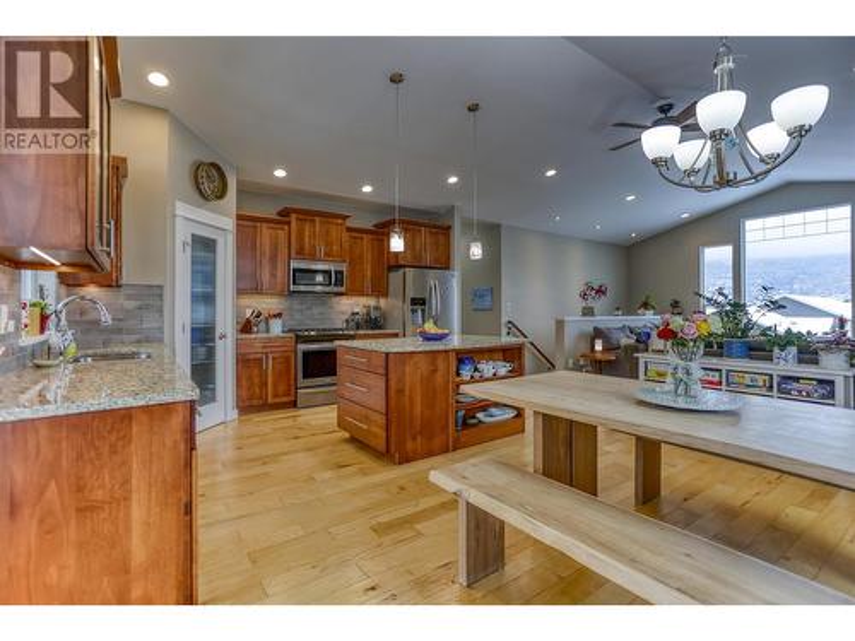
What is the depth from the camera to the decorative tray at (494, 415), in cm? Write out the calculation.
Edge pixels: (476, 417), (517, 410)
Real size across the line of sight ≈ 36.8 cm
Size in pixels = √((517 − 476)² + (417 − 410)²) = 42 px
Focal length ≈ 410 px
Depth = focal length × real size ÷ size in pixels = 410 × 36.8 ÷ 42 = 359.2 cm
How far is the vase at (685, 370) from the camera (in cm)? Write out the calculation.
Edge pixels: (689, 343), (688, 397)
Real size across the line of sight ≈ 23.1 cm
Size in pixels = √((689 − 688)² + (397 − 343)²) = 54 px
Depth = focal length × real size ÷ size in pixels = 410 × 23.1 ÷ 54 = 175.4 cm
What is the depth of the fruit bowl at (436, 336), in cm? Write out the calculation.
Edge pixels: (418, 336), (450, 336)
Real size across the line of sight ≈ 26.9 cm
Size in pixels = 450 − 418 = 32 px
Depth = focal length × real size ÷ size in pixels = 410 × 26.9 ÷ 32 = 344.7 cm
